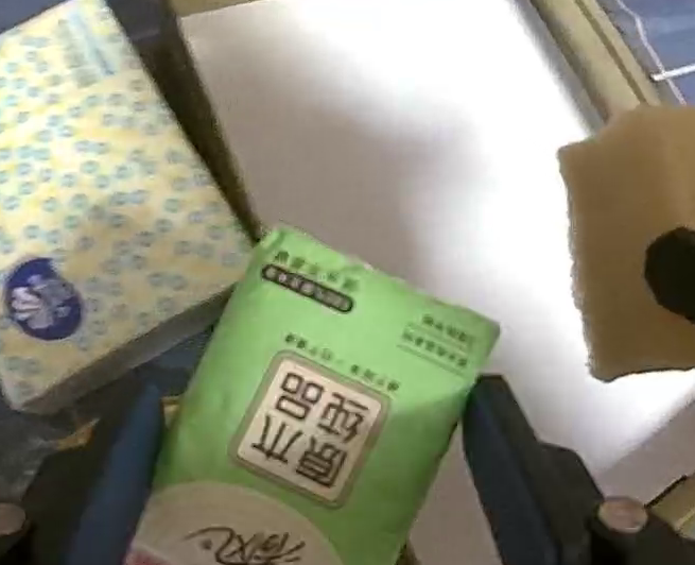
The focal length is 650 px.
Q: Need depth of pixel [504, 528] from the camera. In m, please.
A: Roughly 0.095 meters.
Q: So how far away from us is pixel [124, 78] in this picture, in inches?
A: It's 8.1 inches away.
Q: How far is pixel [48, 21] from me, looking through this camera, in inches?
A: Pixel [48, 21] sits about 8.1 inches away.
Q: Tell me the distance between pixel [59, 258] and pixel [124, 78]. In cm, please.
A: Looks like 6.7 centimeters.
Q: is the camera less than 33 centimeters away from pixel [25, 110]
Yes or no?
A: Yes.
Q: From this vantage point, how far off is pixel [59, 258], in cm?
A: It's 18.5 centimeters away.
